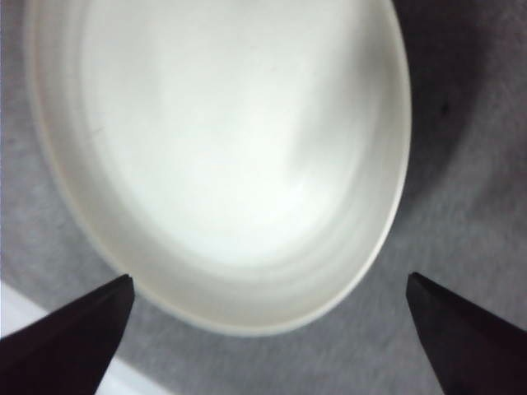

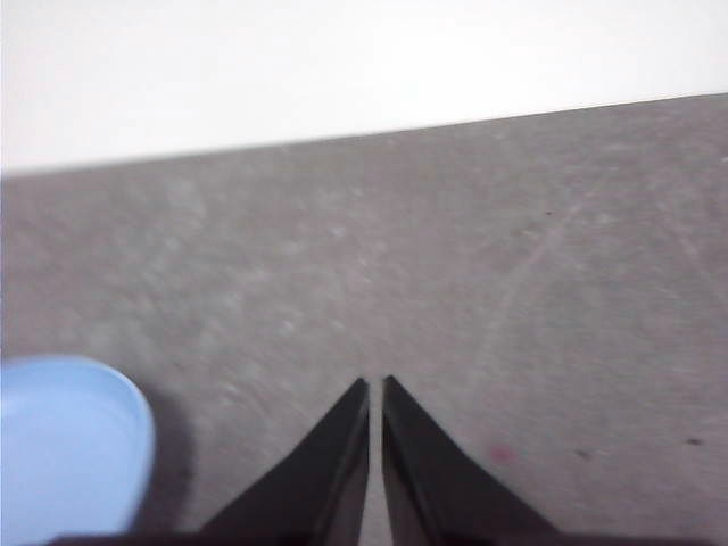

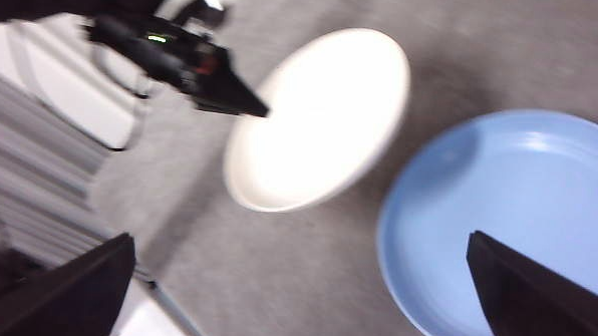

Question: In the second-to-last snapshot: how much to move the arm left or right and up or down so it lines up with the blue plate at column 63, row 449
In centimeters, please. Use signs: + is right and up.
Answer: [-17.0, -12.1]

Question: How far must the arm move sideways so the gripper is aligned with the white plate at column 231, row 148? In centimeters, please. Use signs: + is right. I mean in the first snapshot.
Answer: -2.0

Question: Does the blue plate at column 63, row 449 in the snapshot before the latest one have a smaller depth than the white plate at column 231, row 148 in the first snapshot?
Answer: No.

